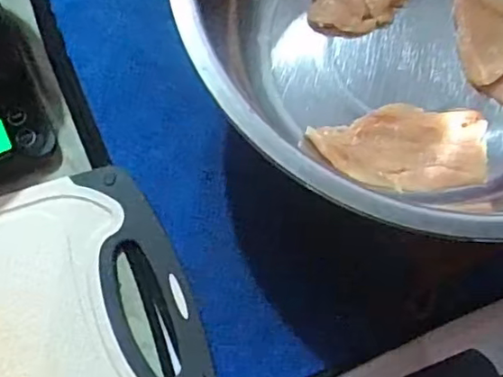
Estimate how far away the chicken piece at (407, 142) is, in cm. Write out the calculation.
Endpoints: (306, 138), (486, 138)
True size ~ 13.9 cm
Apparent size = 486 - 306 = 180 px
Focal length ~ 600 px
Distance = focal length * true size / apparent size = 600 * 13.9 / 180 = 46.3 cm
